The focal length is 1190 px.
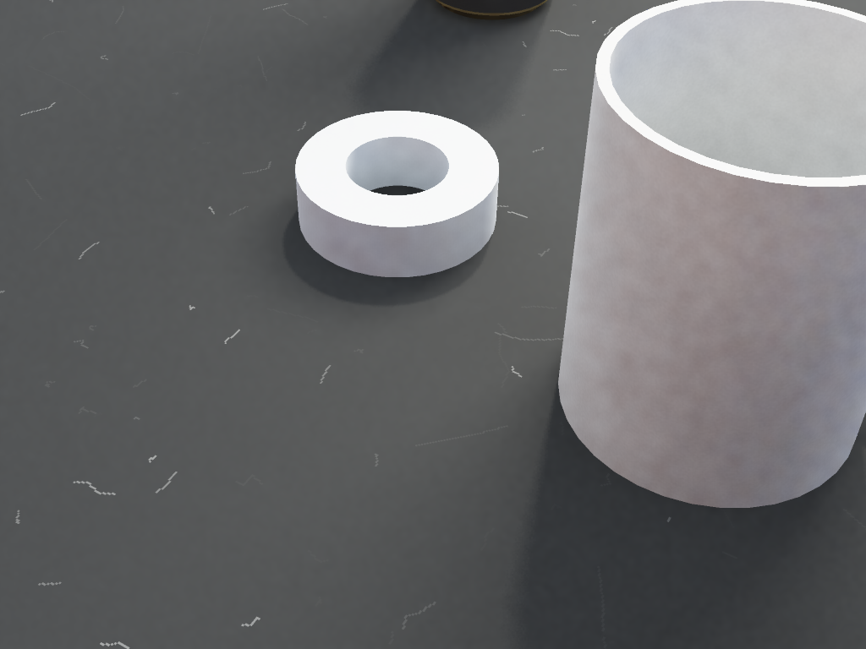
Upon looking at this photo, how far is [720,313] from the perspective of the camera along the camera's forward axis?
0.25 meters

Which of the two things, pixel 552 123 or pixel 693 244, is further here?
pixel 552 123

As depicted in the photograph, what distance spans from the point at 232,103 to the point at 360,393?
155 millimetres

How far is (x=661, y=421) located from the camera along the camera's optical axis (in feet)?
0.92

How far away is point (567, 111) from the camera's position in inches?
16.83

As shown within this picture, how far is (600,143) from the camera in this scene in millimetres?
259

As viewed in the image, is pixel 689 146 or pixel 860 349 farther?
pixel 689 146

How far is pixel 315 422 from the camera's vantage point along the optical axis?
1.025ft

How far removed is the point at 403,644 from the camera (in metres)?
0.26

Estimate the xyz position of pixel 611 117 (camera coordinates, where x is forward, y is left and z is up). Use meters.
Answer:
(0.250, -0.037, 0.043)

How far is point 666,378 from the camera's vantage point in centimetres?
27.1

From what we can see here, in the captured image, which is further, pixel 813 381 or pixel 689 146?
pixel 689 146

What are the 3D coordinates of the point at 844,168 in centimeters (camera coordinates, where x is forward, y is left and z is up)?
(30.1, -10.4, 3.9)

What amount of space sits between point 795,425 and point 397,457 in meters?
0.10

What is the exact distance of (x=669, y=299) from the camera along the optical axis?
0.26m

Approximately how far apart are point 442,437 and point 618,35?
0.11m

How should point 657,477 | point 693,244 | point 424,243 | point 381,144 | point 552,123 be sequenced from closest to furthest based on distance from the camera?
point 693,244 → point 657,477 → point 424,243 → point 381,144 → point 552,123

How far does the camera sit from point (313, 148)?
1.226 ft

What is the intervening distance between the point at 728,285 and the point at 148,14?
12.24 inches

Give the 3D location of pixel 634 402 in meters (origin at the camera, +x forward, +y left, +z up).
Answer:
(0.282, -0.048, -0.019)

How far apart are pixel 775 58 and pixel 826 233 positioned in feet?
0.25

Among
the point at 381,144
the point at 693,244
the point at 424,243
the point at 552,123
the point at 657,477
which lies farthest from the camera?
the point at 552,123

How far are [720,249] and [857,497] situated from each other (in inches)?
3.60
